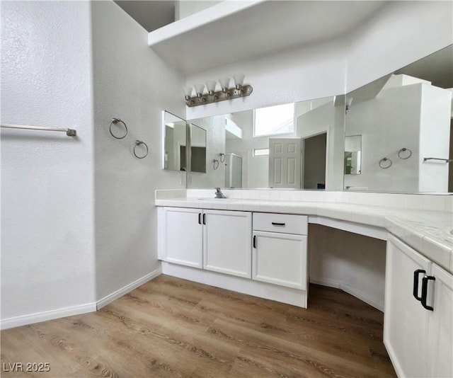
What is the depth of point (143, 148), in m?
1.80
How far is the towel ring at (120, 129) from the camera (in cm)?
156.5
